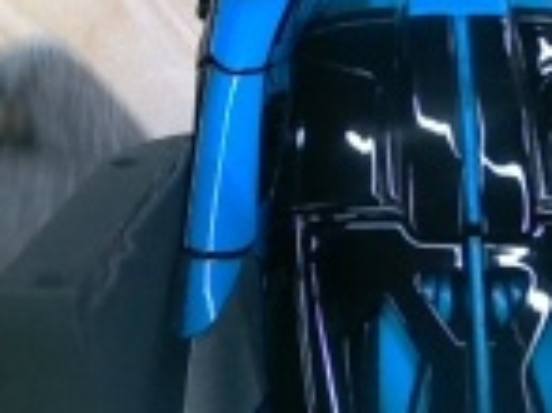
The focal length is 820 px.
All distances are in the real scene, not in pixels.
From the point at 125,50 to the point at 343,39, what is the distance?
0.607ft

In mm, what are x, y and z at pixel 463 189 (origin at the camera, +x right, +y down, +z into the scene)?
(17, -2, 73)

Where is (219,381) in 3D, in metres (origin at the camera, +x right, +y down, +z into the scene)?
(-0.005, 0.015, 0.073)

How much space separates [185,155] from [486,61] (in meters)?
0.032

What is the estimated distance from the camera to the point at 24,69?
6.93 inches

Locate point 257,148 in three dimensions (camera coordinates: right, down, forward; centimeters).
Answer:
(-0.2, -0.6, 8.5)

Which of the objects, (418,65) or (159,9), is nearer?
(418,65)

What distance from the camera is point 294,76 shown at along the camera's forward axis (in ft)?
0.281

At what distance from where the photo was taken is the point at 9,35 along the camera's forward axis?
0.888 ft

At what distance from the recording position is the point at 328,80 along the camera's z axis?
0.275ft

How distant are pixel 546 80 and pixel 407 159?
0.016 m

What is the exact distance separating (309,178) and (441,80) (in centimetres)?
1.6

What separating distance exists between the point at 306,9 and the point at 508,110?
2.7 centimetres

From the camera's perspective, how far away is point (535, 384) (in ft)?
0.221

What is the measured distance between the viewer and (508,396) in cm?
6.7

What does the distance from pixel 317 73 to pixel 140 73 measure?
0.178 metres

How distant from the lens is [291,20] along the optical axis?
3.57 inches

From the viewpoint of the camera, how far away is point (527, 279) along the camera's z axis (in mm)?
70

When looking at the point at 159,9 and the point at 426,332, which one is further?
the point at 159,9

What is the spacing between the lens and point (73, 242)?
7.2cm
